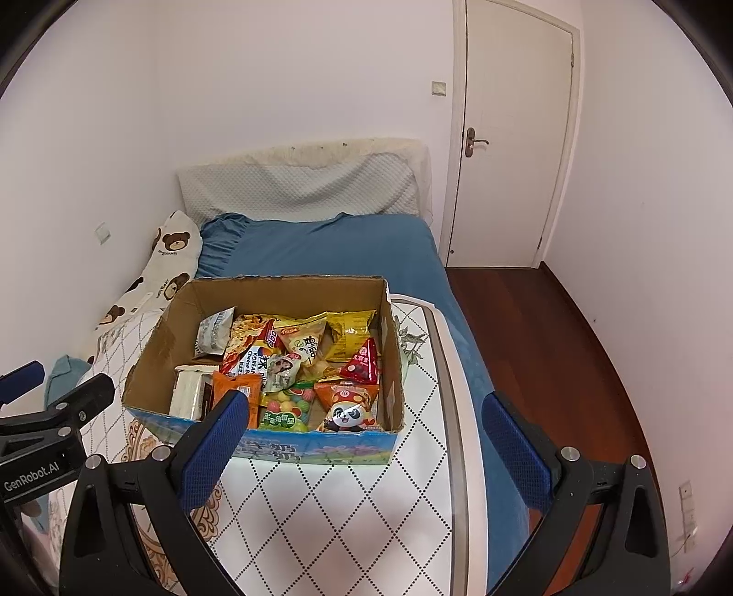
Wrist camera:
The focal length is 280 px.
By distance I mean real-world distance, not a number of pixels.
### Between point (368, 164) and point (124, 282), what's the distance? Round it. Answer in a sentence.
The real-world distance between point (368, 164) and point (124, 282) is approximately 57 inches.

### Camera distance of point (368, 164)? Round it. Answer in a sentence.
Point (368, 164) has a depth from the camera of 56 inches.

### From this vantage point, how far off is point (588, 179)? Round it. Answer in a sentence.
Point (588, 179) is at a depth of 50 inches.

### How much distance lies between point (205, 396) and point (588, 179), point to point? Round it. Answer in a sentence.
The distance separating point (205, 396) and point (588, 179) is roughly 86 inches.

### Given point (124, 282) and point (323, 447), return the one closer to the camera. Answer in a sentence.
Between point (124, 282) and point (323, 447), the one that comes first in depth is point (323, 447).

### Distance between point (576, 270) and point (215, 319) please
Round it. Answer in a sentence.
The real-world distance between point (576, 270) and point (215, 319) is approximately 84 inches.

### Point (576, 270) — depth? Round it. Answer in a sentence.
The z-distance from the camera to point (576, 270) is 62 inches.

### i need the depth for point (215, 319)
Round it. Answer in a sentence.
The distance from the camera to point (215, 319) is 17 inches.

